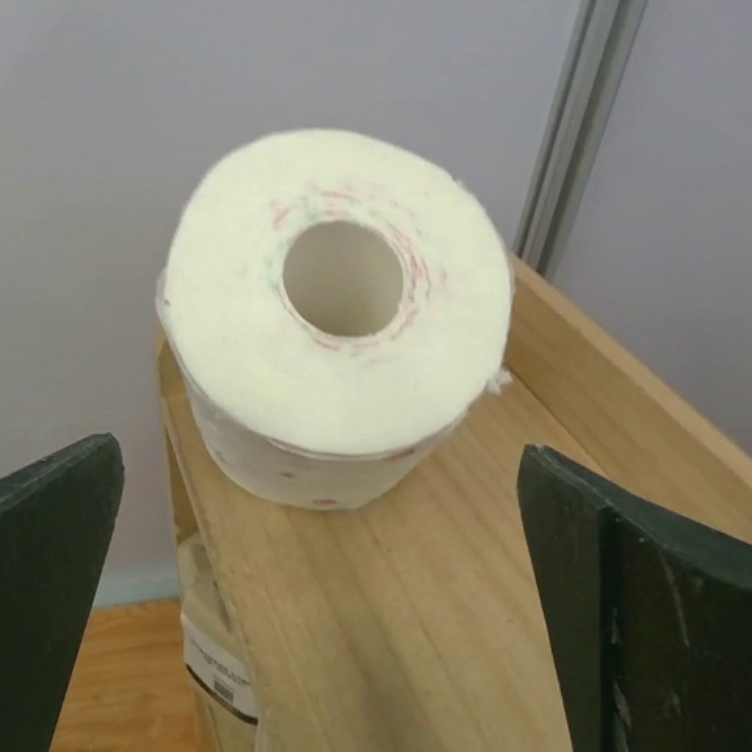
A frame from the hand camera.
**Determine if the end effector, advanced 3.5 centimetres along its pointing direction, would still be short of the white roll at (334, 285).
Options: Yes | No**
Yes

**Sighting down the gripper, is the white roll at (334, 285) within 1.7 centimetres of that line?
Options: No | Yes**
No

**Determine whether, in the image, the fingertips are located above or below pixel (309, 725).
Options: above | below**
above

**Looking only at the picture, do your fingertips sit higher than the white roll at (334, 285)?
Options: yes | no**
no

